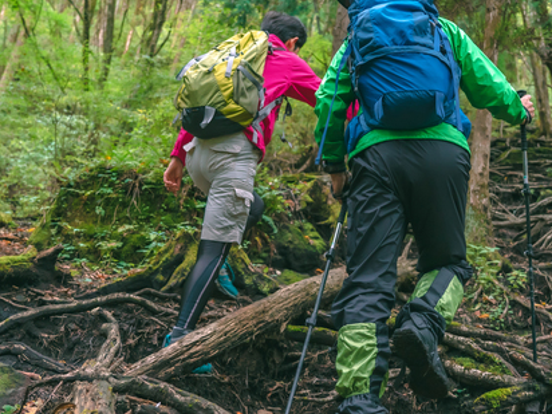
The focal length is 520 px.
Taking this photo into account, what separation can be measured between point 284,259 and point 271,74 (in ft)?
8.03

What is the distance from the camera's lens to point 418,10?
104 inches

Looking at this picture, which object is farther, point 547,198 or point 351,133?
point 547,198

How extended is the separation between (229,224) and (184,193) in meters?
2.47

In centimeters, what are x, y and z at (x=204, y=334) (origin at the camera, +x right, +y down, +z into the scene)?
(-39, 70, 297)

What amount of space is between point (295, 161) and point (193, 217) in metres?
2.55

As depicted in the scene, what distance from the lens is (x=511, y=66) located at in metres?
13.0

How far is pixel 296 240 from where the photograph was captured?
5.57m

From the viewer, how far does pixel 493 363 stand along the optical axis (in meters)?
3.09

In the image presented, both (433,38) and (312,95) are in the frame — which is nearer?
(433,38)

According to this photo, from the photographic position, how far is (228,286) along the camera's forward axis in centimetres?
423

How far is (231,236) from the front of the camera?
3.41 metres

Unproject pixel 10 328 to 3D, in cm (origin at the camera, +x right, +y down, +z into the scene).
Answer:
(-165, 76, 343)

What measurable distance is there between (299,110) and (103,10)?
1470 centimetres

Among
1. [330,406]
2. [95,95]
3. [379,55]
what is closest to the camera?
[379,55]

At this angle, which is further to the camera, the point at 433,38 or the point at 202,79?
the point at 202,79

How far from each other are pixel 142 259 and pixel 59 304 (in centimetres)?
162

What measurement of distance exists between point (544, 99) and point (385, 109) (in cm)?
1550

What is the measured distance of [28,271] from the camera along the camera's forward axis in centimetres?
421

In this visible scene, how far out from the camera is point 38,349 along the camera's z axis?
3.37 m

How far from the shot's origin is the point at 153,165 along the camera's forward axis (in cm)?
608

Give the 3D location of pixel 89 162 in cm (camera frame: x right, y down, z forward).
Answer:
(-229, -55, 657)

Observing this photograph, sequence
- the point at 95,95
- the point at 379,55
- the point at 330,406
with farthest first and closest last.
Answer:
the point at 95,95 > the point at 330,406 > the point at 379,55
